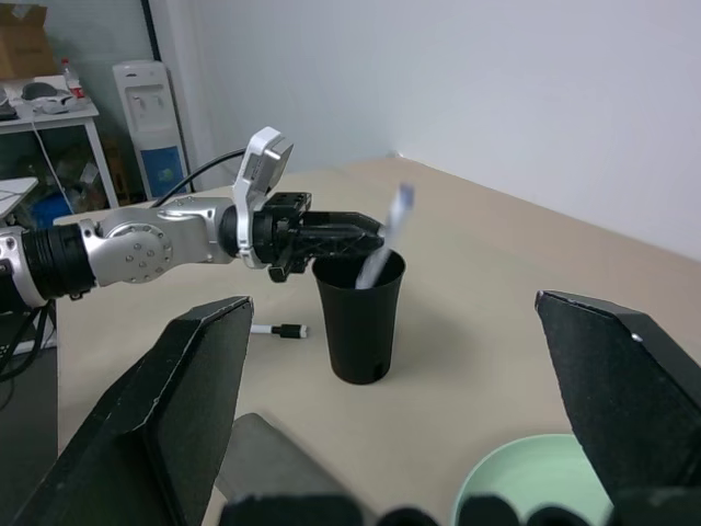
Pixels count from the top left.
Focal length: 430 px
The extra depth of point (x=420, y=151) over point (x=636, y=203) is 12.0 in.
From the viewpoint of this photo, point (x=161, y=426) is 2.4 in away.
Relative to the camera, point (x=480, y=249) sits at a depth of 24.2 in.
